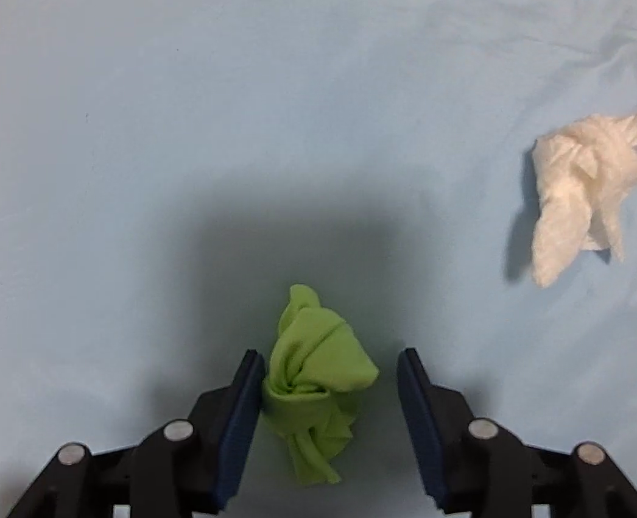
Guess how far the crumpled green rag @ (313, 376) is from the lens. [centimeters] Depth: 10.0 cm.
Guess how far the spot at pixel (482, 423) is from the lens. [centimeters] Depth: 7.5 cm.
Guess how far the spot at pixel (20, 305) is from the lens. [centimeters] Depth: 12.4 cm.
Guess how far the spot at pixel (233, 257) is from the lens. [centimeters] Depth: 12.5 cm.
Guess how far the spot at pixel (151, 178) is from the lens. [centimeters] Depth: 13.1 cm.
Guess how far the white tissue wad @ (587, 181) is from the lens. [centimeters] Depth: 10.2 cm.
